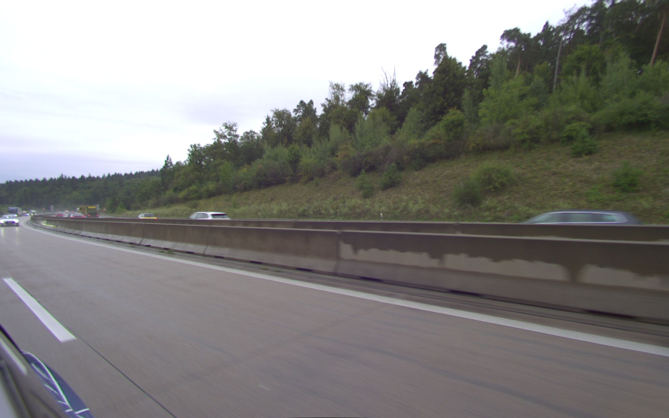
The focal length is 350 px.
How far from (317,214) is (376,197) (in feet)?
24.3

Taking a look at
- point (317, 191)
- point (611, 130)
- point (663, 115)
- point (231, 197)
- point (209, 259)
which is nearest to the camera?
point (209, 259)

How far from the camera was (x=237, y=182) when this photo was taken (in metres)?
62.9

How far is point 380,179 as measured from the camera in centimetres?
4146

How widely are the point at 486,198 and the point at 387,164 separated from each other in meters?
12.1

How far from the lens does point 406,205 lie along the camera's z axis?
3392cm

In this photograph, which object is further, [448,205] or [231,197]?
[231,197]

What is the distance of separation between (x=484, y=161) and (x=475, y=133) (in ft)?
12.7

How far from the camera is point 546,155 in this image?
31050 mm

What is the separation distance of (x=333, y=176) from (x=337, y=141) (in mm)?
20171

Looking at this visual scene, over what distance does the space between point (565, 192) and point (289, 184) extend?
119ft

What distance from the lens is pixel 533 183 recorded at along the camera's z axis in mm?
28373

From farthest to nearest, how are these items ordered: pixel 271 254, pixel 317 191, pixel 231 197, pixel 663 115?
pixel 231 197
pixel 317 191
pixel 663 115
pixel 271 254

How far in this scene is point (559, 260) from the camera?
17.3 ft

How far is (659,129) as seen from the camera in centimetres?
2758

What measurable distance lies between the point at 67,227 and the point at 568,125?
4302cm

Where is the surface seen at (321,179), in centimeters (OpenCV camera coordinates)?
(-115, -400, 5040)

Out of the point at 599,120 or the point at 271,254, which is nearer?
the point at 271,254

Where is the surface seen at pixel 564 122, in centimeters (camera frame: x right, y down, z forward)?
(2111, -745, 3112)

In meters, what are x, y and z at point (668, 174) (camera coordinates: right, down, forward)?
(22.59, -2.17, 23.15)

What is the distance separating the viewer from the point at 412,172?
130ft

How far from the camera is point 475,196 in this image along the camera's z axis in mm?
28982
